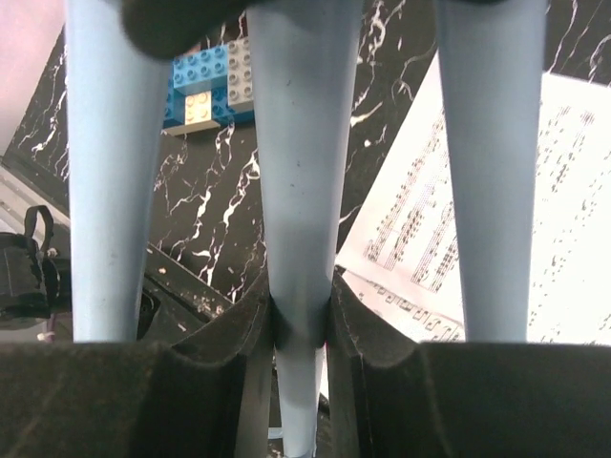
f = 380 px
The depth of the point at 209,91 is 38.4 cm.
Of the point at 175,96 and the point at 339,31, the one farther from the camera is the point at 175,96.
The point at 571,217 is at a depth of 27.7 cm.
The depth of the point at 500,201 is 9.1 cm.
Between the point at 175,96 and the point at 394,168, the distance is 23.4 cm.
